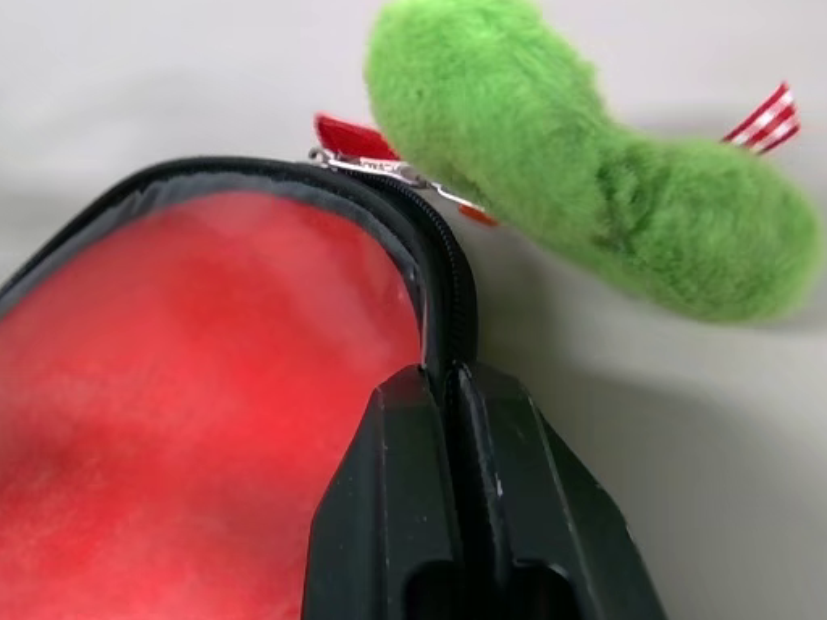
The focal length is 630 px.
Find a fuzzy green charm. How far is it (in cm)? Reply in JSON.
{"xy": [582, 160], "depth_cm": 8.8}
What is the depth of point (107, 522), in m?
0.11
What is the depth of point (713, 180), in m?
0.09
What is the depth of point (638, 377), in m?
0.11
